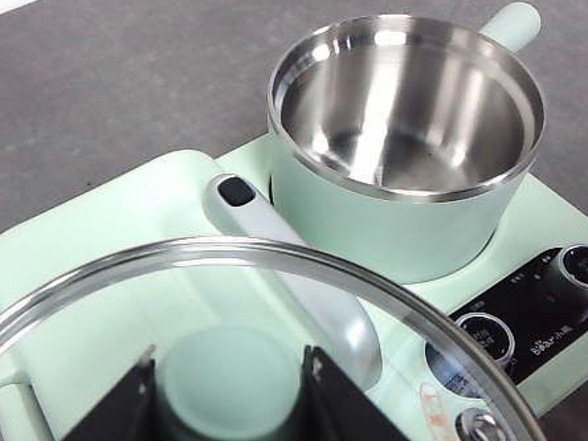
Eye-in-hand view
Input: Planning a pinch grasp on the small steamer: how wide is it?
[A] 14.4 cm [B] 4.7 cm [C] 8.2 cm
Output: A
